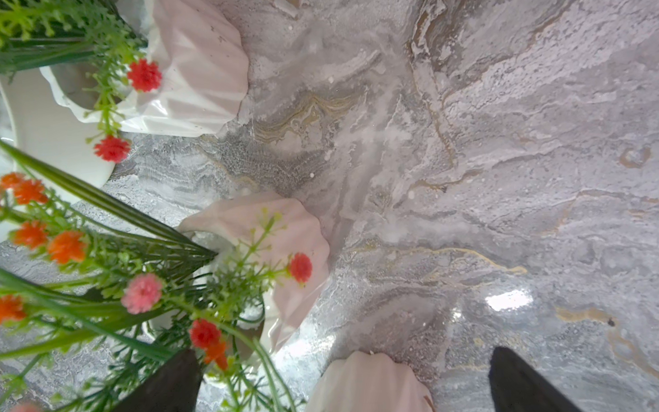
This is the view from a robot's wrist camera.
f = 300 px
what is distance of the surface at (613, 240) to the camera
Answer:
Roughly 17.3 cm from the viewpoint.
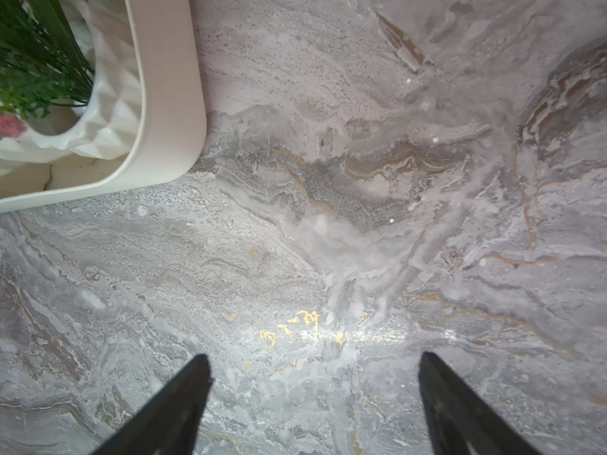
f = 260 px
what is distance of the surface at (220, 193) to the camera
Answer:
Roughly 23.1 cm from the viewpoint.
